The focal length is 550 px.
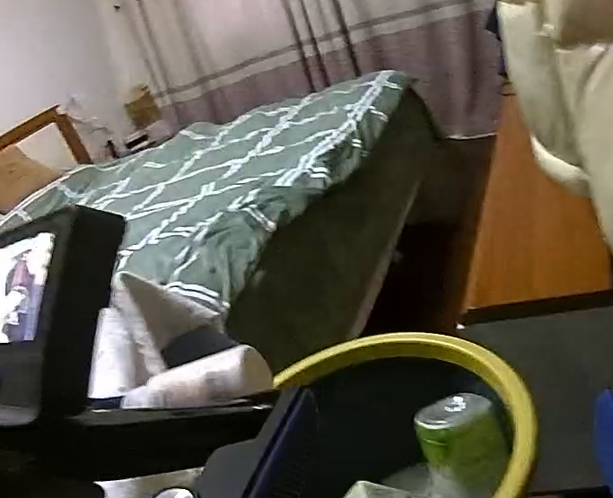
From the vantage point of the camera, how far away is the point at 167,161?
2257 mm

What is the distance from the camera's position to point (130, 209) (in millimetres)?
1829

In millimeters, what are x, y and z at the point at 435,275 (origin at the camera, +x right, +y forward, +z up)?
(456, 1915, -95)

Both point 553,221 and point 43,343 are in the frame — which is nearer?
point 43,343

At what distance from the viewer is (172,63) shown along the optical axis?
338.9cm

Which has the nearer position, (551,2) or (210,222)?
(551,2)

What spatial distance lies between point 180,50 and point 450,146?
5.977 ft

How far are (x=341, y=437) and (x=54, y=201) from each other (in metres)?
2.440

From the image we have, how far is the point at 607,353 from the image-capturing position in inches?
22.86

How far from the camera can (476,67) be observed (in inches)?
105.80

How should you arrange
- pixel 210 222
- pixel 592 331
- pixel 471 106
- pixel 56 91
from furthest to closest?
pixel 56 91 > pixel 471 106 > pixel 210 222 > pixel 592 331

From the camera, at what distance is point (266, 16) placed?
9.980 feet

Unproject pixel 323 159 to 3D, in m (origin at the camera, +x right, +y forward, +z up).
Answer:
(0.040, 1.420, 0.230)

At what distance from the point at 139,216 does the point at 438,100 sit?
1831 mm

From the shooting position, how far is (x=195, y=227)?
126.4 centimetres

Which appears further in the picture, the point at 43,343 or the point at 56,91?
the point at 56,91

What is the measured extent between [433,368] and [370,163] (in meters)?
1.273

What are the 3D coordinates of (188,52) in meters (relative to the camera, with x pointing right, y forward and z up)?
(-0.806, 3.325, 1.224)

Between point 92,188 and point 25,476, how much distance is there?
8.626ft

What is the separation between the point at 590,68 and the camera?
214 mm

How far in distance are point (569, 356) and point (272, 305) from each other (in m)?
0.620

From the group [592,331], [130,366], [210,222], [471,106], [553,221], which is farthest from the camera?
[471,106]

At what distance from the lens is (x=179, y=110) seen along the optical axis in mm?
3511
